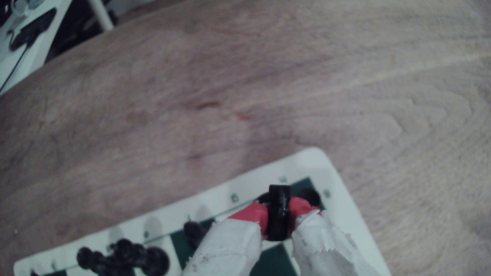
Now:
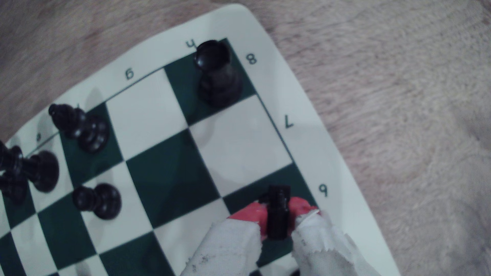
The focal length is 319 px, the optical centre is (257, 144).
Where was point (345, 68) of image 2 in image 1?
[389, 198]
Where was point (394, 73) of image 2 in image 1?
[422, 197]
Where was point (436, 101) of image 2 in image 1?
[450, 212]
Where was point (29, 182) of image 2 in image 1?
[136, 267]
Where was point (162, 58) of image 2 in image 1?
[261, 189]
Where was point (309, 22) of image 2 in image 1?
[366, 163]
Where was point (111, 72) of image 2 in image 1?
[218, 194]
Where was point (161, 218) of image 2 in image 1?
out of view
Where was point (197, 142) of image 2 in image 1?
[289, 252]
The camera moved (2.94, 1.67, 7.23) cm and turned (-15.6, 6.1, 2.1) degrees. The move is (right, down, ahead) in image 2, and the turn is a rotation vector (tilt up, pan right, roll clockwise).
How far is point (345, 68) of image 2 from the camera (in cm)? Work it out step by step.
Same point in image 1: (389, 198)
Lens distortion: too large to triangulate
Estimated depth ≈ 15.8 cm
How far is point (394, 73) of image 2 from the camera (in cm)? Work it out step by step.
Same point in image 1: (422, 197)
Lens distortion: too large to triangulate
Estimated depth ≈ 15.8 cm
